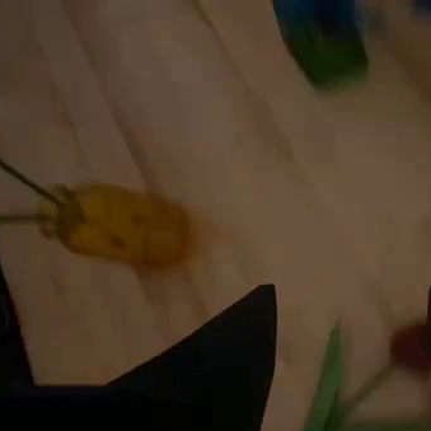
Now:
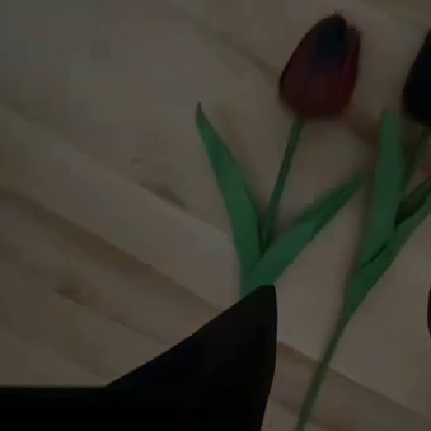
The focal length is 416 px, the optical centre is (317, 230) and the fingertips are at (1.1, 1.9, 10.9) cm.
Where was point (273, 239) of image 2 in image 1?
[335, 430]
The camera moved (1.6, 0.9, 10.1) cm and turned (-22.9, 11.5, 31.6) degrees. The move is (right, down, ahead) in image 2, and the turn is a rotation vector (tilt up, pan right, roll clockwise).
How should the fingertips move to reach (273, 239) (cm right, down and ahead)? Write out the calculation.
Same point in image 1: (335, 430)
Lens distortion: small
Corrected for the turn = (335, 430) rotated by (22.9, -11.5, -31.6) degrees = (306, 244)
Disparity in x = 306 - 273 = 33 px
Pixels from centre = 306 - 317 = -11 px
Depth = (focal length × move right - pixels from centre × move ahead) / disparity = (416 × 1.6 - (-11) × 10.1) / 33 = (665.6 - (-111.1)) / 33 = 776.7 / 33 = 23.5 cm
Right of the camera = (x - centre x) × depth / focal length = (273 - 317) × 23.5 / 416 = -2.5 cm
Down from the camera = (y - centre y) × depth / focal length = (239 - 230) × 23.5 / 416 = 0.5 cm
Offset = (right, down, depth) - fingertips = (-2.5, 0.5, 23.5) - (1.1, 1.9, 10.9) = (-3.6, -1.4, 12.6) cm
Between the fingers? no
